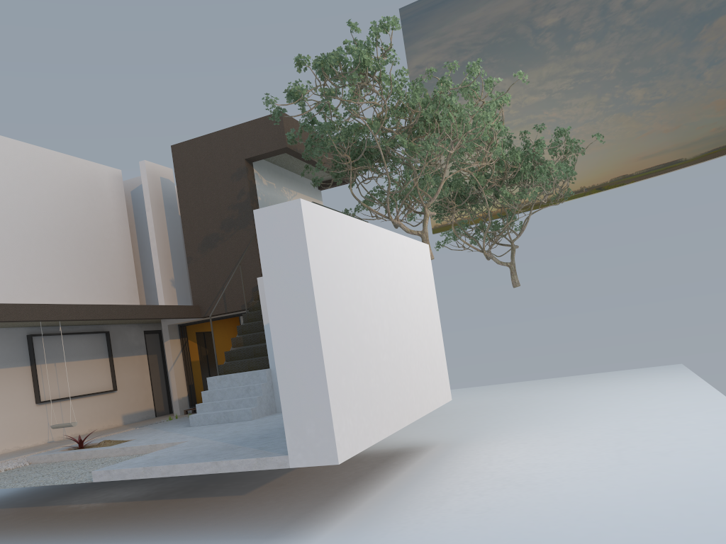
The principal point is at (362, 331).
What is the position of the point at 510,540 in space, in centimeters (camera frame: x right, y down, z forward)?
(113, 160, 478)

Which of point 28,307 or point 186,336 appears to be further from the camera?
point 186,336

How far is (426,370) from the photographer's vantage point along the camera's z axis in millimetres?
8339

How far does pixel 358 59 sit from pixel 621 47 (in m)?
14.4

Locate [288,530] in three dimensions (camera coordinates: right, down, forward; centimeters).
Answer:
(-70, 189, 593)

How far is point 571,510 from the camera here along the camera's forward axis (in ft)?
17.4

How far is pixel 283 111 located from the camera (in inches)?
367

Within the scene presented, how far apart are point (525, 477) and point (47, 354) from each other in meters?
9.40

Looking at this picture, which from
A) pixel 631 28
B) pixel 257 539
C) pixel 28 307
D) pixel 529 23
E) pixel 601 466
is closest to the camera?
pixel 257 539

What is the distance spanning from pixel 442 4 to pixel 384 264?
65.1 feet

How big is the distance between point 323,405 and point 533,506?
6.81ft

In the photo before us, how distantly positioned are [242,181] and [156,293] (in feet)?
13.2

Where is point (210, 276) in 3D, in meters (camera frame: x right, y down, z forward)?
(-3.20, -1.15, 13.18)

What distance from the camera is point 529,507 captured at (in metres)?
5.55

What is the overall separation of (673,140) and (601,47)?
4.00 metres

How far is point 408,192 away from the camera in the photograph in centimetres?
1183

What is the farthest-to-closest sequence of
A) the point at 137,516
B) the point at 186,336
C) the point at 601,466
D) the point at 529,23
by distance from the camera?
the point at 529,23, the point at 186,336, the point at 137,516, the point at 601,466

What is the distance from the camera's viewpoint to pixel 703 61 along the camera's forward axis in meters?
17.9

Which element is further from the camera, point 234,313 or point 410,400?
point 234,313

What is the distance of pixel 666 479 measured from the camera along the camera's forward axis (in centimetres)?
581

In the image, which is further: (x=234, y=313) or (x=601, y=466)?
(x=234, y=313)

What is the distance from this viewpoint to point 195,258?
13.3 m

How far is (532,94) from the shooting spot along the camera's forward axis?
21.7 meters
